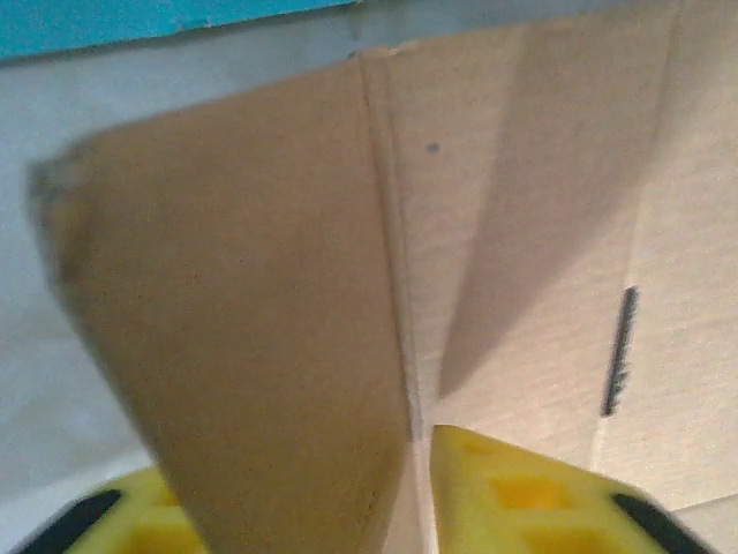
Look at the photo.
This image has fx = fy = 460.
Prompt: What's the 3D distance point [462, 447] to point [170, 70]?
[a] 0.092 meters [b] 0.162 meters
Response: a

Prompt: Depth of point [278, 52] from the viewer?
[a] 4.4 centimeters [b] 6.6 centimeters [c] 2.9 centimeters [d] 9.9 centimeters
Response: d

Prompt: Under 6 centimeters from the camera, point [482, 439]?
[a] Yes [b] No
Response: b

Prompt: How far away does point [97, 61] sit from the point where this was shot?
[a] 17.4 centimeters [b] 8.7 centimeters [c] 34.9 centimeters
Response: b

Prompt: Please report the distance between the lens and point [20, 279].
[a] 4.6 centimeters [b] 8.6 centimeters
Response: b

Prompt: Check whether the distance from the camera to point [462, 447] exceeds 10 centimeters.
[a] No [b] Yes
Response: a

